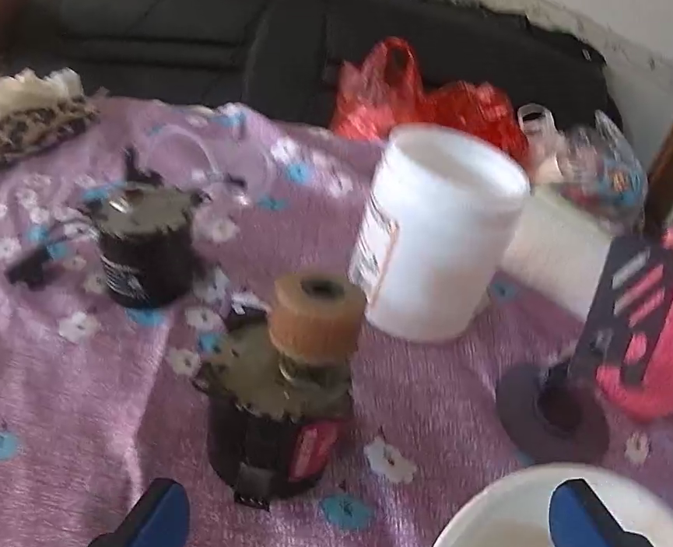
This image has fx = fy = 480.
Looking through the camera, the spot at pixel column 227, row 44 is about 1.160 metres away.
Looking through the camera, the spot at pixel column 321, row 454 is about 0.186 metres away.
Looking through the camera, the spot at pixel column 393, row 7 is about 1.133 metres away.
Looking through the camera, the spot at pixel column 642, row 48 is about 1.242 metres away.
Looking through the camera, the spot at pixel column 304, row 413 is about 0.166 metres away.
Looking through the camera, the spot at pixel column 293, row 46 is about 1.134 metres away.
